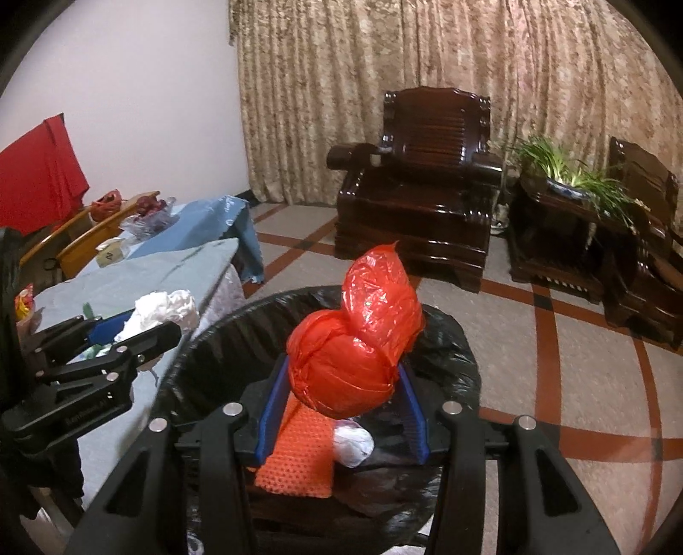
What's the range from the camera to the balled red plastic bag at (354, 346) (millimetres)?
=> 100 mm
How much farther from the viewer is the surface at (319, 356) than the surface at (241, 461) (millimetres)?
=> 42 mm
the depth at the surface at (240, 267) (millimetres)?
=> 1248 mm
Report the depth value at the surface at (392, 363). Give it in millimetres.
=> 102 mm
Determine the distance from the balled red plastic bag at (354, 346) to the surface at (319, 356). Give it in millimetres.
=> 15 mm
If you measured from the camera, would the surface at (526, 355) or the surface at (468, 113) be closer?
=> the surface at (526, 355)
